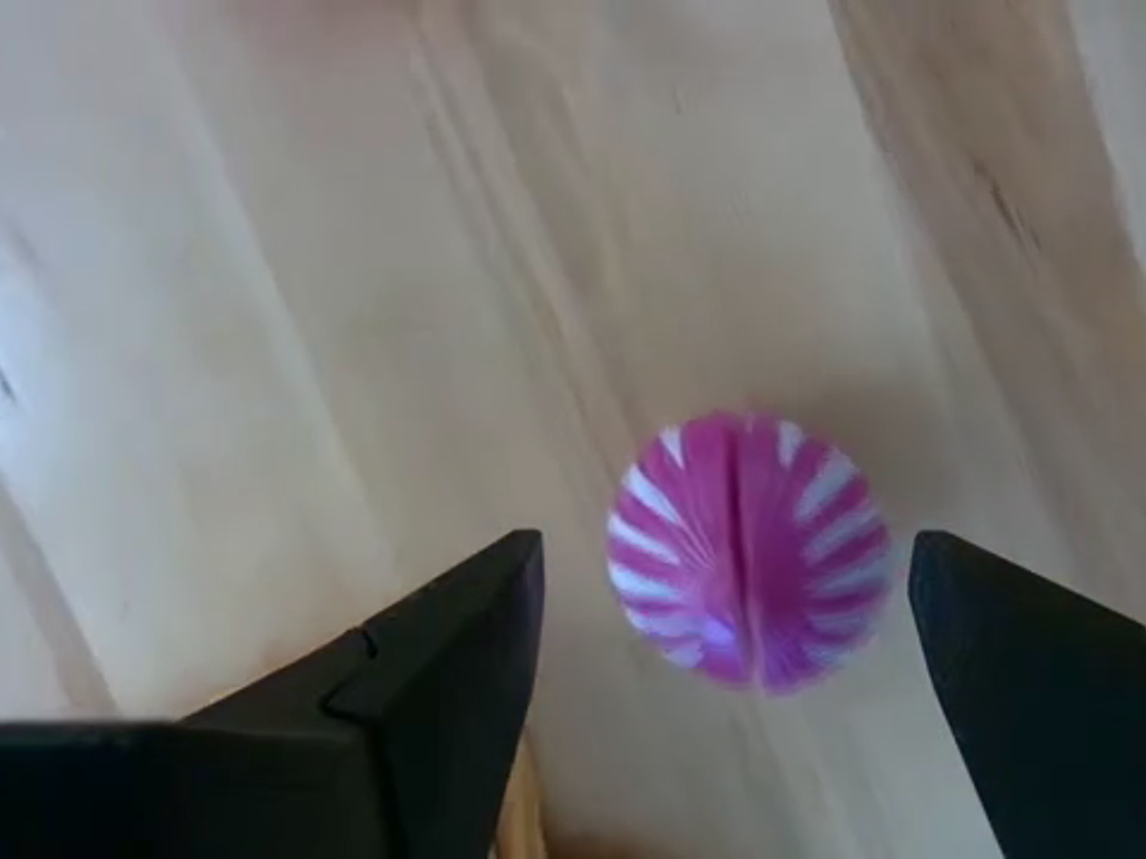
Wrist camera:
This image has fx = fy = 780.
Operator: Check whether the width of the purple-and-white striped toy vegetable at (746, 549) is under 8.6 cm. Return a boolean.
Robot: True
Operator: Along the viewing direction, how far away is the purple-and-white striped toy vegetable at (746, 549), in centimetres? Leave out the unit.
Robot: 12.4
